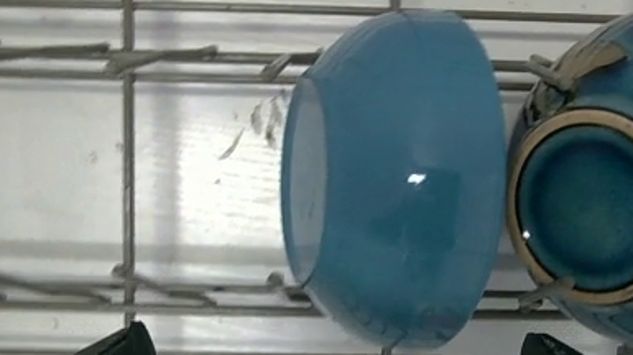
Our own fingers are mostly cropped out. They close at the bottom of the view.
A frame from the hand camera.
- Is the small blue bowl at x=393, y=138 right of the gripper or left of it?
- Right.
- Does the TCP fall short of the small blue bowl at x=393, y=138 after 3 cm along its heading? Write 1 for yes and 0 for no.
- 1
